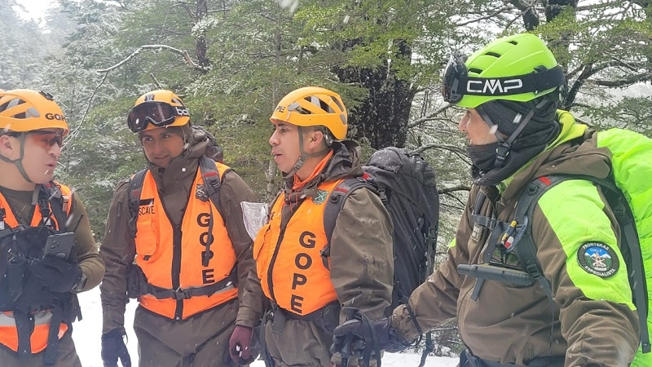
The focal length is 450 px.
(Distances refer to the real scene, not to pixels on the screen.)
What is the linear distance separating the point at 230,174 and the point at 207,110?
282 inches

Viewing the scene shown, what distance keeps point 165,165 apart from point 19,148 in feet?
3.12

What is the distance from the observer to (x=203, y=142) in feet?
11.9

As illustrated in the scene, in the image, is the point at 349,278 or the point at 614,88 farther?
the point at 614,88

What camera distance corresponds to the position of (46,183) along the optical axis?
3271mm

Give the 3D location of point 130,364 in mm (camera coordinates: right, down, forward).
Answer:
(-1544, 1428, 3594)

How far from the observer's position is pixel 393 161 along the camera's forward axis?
3.51 metres

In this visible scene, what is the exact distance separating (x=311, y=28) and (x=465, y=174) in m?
5.98

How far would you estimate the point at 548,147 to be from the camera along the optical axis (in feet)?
6.54

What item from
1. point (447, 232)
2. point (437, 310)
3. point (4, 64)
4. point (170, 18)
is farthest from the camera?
point (4, 64)

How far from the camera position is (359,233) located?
2.79 meters

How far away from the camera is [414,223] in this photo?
3.44m

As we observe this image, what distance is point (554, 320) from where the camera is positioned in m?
1.83

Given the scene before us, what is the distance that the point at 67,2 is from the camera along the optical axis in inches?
872

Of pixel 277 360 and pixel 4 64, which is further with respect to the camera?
pixel 4 64

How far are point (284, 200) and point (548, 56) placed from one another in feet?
6.13

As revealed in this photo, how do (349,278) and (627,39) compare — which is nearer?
(349,278)

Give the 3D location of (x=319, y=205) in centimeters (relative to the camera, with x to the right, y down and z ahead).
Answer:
(-4, 14, 294)

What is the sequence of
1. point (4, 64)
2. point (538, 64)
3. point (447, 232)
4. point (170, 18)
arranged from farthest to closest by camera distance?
point (4, 64) > point (170, 18) > point (447, 232) > point (538, 64)

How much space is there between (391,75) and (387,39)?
3156 mm

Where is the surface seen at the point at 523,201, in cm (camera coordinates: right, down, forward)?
(82, 7, 188)

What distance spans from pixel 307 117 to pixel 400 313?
142 cm

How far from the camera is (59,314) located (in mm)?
3150
